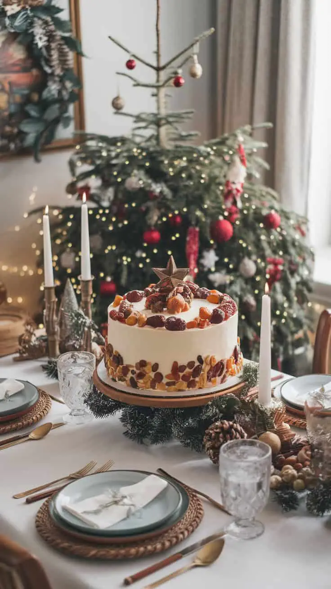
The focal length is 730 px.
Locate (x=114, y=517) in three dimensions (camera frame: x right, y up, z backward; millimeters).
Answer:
(-89, -389, -1273)

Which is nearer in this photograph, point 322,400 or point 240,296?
point 322,400

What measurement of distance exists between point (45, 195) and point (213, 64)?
1.23 m

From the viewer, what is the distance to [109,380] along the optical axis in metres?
1.68

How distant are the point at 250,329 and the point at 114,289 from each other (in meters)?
0.59

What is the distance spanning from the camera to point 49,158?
11.2ft

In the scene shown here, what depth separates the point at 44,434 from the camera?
1659mm

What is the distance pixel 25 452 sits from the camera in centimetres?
159

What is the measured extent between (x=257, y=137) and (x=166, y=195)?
3.19 ft

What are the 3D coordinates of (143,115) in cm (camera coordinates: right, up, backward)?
(-11, 85, -346)

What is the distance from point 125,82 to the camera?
3.62 m

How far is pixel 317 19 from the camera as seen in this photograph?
3.48 meters

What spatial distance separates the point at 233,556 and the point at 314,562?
0.43 ft

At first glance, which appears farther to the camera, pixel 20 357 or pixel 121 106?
pixel 121 106

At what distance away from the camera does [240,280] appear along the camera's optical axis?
2.99 m

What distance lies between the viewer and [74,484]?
139 centimetres

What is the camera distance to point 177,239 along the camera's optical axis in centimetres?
307

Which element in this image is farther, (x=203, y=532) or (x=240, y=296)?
(x=240, y=296)

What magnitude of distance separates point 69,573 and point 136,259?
191cm

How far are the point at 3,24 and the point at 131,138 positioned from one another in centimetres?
69

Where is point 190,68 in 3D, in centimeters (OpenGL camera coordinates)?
(10, 90, -291)

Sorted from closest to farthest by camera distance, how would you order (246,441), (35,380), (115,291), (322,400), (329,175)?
(246,441) → (322,400) → (35,380) → (115,291) → (329,175)

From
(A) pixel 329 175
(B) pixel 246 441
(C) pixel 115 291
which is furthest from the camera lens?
(A) pixel 329 175
